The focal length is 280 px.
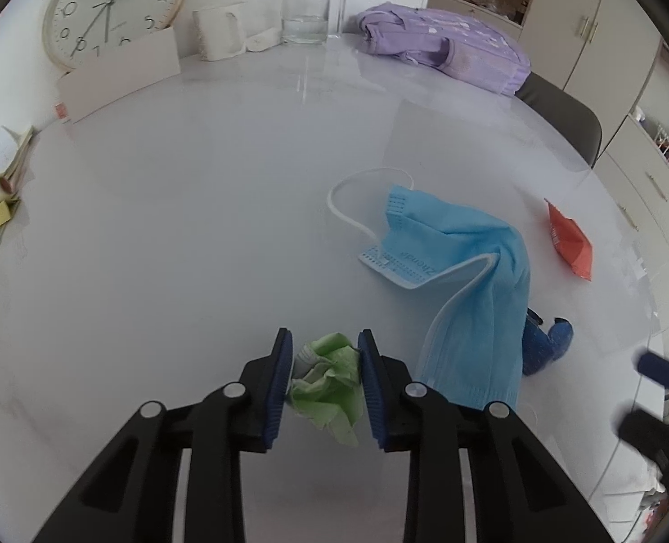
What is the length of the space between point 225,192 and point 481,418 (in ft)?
0.629

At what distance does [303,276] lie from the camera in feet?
0.503

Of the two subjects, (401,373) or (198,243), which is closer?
(401,373)

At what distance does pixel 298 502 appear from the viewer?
96mm

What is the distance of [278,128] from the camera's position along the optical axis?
22.0cm

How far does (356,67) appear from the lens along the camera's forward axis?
0.322 metres

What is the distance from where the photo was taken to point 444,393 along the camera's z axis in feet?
0.397

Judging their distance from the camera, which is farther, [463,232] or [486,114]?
[486,114]

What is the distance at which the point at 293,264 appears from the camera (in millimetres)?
157

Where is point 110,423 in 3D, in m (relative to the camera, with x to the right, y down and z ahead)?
(-0.121, 0.083, 0.096)

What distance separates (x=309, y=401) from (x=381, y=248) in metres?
0.098

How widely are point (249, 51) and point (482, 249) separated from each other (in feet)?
1.529

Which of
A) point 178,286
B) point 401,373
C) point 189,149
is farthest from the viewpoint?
point 189,149

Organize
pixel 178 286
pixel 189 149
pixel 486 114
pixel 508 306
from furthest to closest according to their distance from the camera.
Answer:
pixel 486 114 → pixel 189 149 → pixel 178 286 → pixel 508 306

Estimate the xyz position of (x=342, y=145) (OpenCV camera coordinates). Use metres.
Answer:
(0.007, -0.105, 0.215)

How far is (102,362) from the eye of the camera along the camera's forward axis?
0.111 meters

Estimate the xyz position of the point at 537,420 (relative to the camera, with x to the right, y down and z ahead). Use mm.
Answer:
(133, 95, 123)

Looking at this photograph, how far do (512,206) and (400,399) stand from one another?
0.718 feet

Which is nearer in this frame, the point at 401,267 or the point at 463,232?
the point at 463,232

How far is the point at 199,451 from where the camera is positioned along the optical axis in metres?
0.050

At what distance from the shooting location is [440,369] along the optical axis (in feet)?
0.402

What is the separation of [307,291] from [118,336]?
115 millimetres

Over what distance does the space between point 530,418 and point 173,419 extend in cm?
19.0
